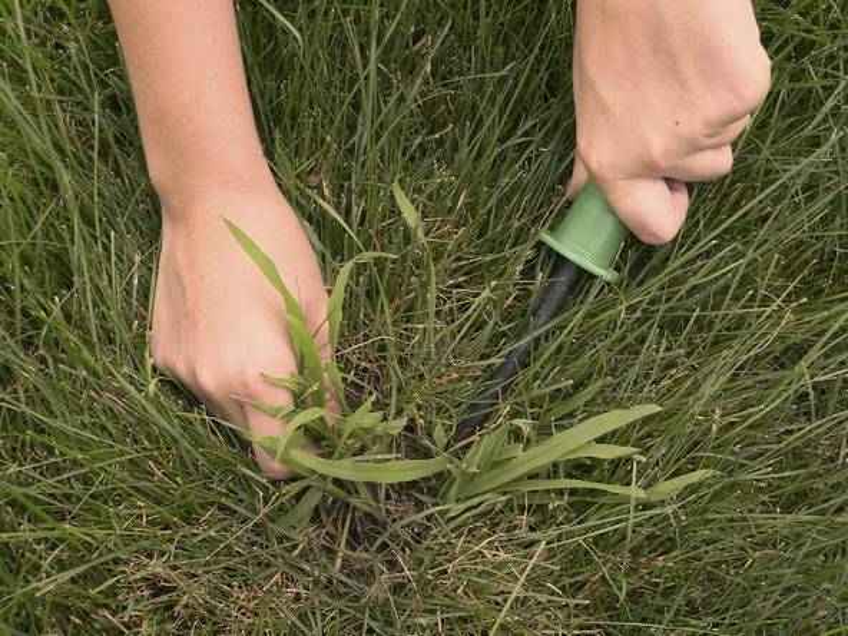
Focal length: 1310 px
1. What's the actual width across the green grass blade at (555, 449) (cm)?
1.0cm wide.
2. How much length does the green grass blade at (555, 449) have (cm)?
Approximately 10.4cm.
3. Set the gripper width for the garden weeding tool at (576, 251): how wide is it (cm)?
Around 3.4cm, I'd say.
